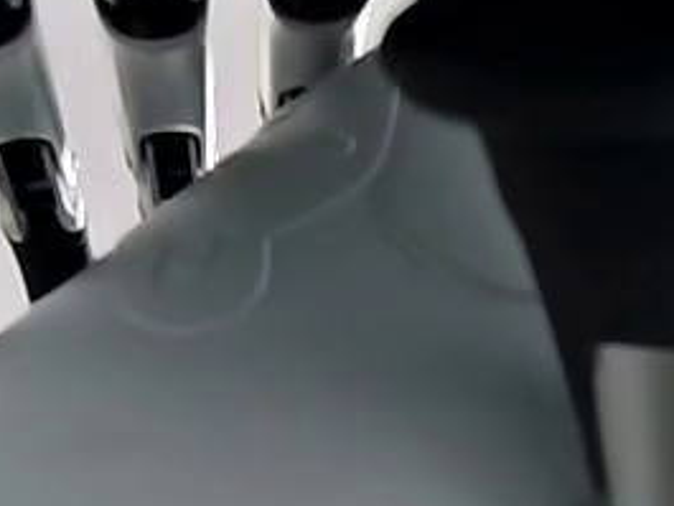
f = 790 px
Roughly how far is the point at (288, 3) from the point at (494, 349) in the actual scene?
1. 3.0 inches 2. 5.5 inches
1
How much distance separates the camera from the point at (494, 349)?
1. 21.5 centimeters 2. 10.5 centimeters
2
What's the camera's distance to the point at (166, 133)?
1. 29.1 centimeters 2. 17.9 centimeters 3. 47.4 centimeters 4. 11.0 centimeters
2
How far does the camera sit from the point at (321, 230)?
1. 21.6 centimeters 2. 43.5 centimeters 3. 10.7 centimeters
3
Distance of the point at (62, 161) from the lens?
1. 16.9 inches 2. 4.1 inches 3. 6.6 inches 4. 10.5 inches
3
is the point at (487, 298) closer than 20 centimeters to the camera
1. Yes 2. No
1
